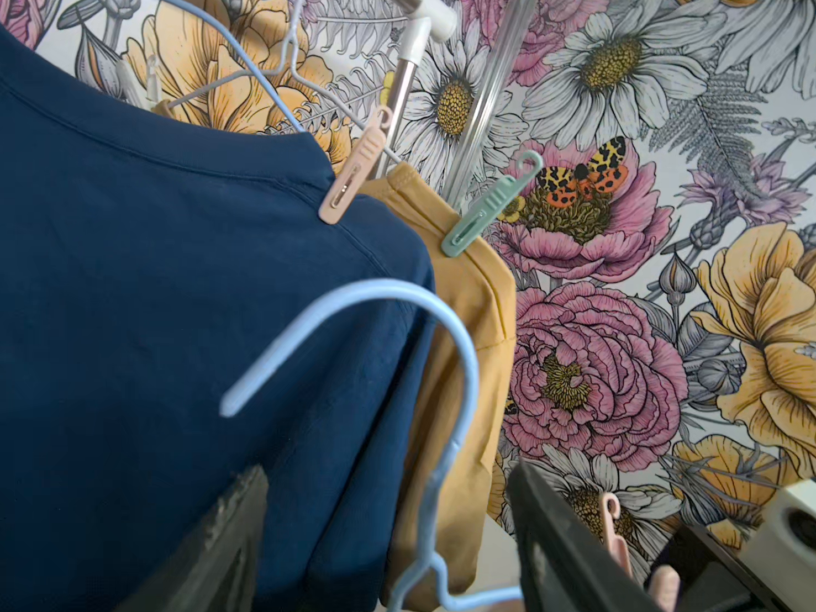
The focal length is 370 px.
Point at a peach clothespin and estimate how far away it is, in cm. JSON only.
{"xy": [368, 147], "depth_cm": 21.0}
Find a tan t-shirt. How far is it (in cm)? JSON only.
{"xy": [475, 280], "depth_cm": 24.4}
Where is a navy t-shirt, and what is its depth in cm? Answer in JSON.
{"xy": [103, 246], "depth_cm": 22.0}
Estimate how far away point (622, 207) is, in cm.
65.8
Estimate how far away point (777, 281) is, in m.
0.535
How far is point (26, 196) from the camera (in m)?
0.208
